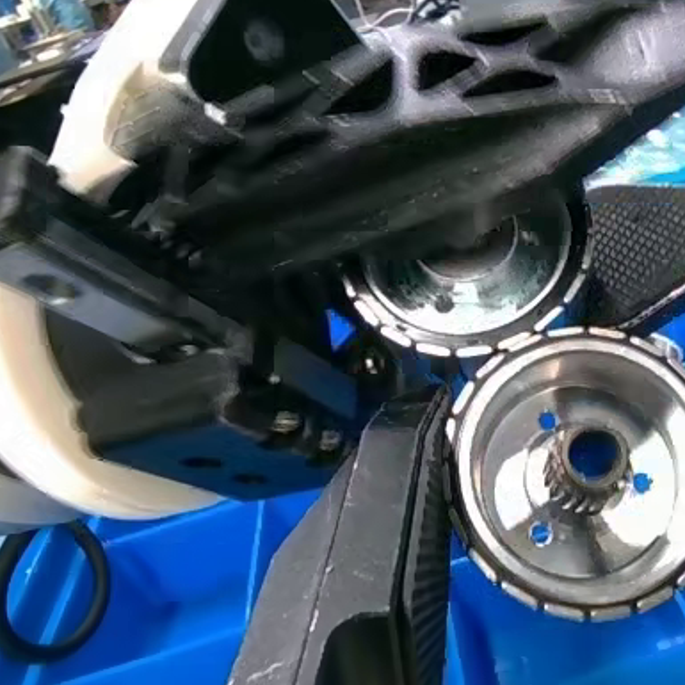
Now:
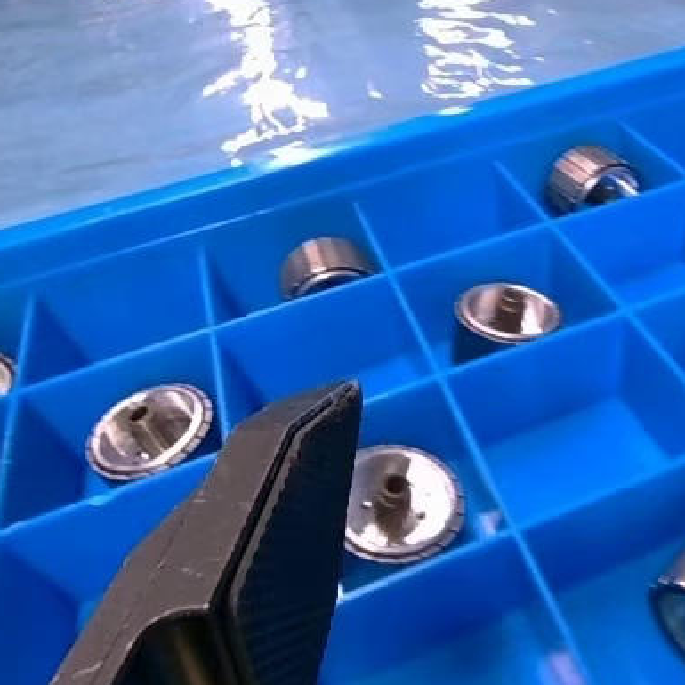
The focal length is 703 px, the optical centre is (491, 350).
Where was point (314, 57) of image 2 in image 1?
hidden
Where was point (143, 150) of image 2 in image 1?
hidden
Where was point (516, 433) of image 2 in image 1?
hidden
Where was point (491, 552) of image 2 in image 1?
hidden
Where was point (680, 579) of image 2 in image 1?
out of view
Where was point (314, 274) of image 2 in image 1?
hidden
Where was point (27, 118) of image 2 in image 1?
hidden
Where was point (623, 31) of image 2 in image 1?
out of view
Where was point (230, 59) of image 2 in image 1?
hidden
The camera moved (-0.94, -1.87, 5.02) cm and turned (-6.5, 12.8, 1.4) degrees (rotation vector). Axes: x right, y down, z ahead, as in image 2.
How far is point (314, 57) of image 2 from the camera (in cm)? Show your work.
Match in image 1: hidden, so can't triangulate
Estimated depth ≈ 47.2 cm
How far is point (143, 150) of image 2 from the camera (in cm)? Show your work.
Match in image 1: hidden, so can't triangulate
Estimated depth ≈ 39.5 cm
